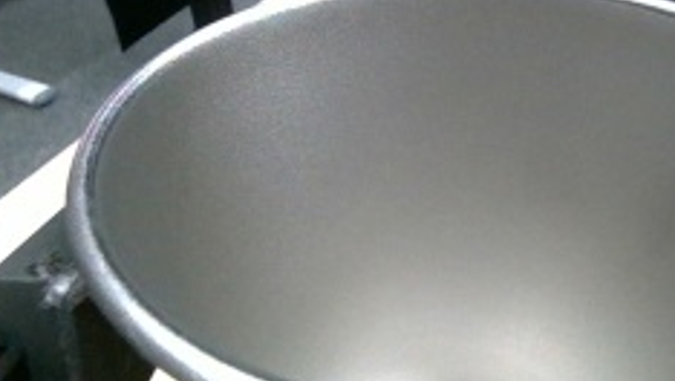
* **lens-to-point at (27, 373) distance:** 7.3 centimeters
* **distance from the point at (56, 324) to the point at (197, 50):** 4.1 centimeters
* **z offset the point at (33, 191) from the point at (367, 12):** 26.8 centimeters
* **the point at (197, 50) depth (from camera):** 9.0 centimeters
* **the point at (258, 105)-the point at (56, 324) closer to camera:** the point at (56, 324)
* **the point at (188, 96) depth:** 8.8 centimeters
